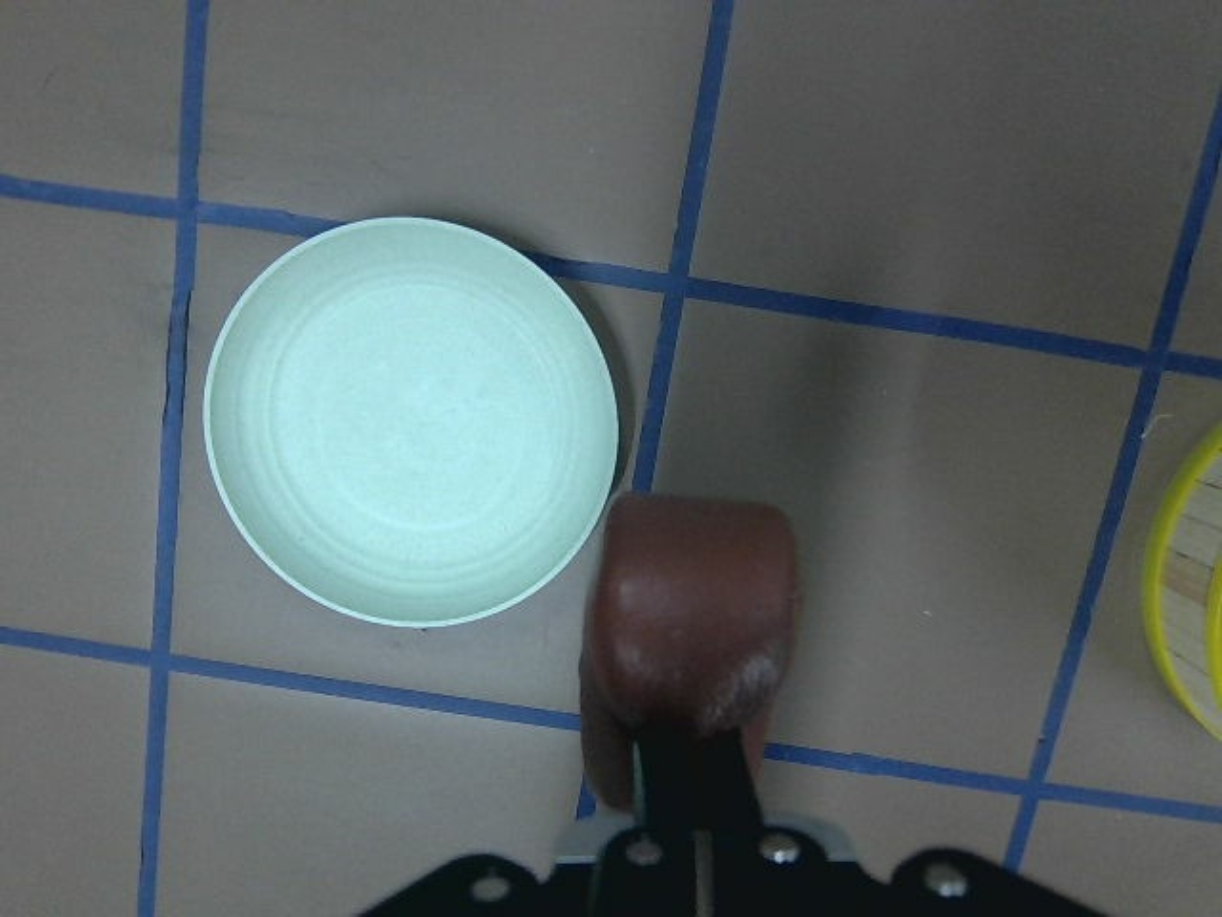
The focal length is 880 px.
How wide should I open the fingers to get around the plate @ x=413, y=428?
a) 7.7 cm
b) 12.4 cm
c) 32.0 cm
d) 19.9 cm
d
